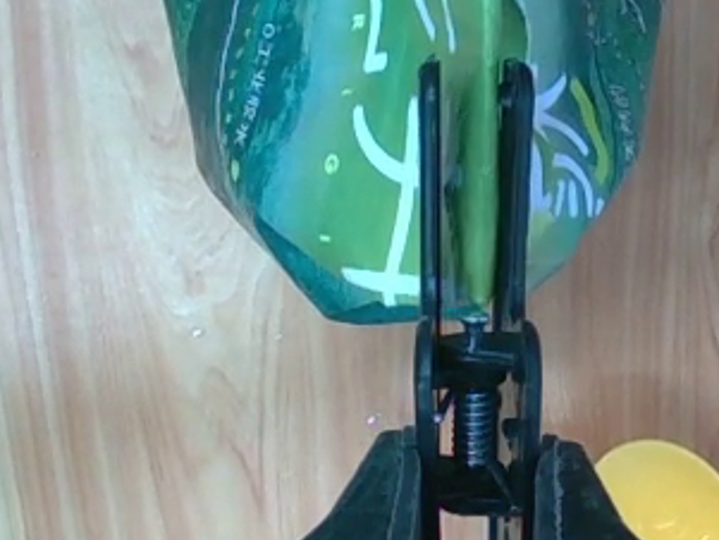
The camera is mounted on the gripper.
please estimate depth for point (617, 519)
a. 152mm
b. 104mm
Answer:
b
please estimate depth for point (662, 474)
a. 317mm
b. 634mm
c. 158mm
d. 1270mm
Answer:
a
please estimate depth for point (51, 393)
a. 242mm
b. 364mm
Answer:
b
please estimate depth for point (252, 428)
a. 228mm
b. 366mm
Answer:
b
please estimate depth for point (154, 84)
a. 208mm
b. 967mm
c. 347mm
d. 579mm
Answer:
c
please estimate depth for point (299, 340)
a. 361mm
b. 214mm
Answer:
a
